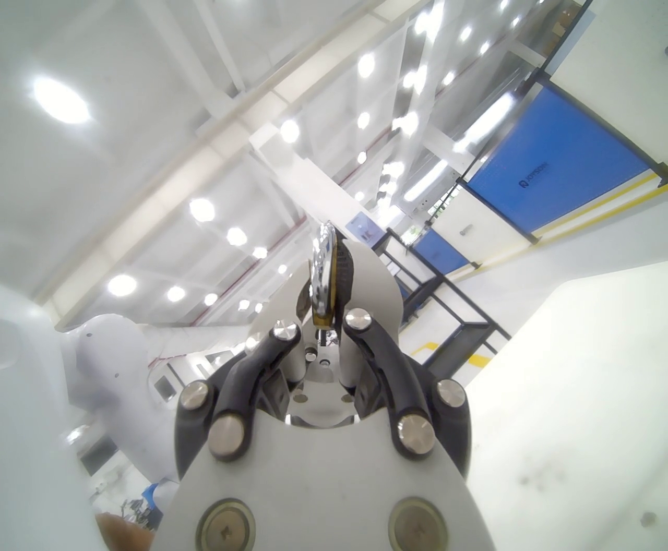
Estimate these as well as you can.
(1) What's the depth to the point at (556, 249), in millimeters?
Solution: approximately 2147 millimeters
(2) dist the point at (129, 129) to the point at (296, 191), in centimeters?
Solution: approximately 164.8 centimeters
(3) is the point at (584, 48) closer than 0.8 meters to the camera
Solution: nope
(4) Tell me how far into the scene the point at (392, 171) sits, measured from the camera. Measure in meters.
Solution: approximately 5.347 meters
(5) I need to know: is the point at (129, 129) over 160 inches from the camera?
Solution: nope
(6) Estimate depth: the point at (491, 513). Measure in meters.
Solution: approximately 0.278 meters
